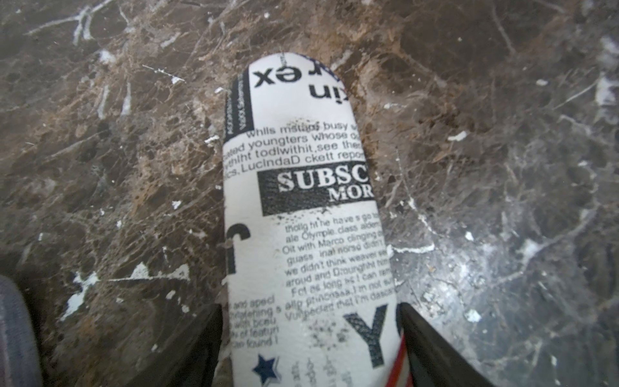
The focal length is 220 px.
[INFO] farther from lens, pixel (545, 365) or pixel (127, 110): pixel (127, 110)
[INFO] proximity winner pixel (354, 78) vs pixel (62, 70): pixel (354, 78)
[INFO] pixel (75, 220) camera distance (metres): 0.123
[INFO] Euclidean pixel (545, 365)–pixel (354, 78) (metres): 0.155
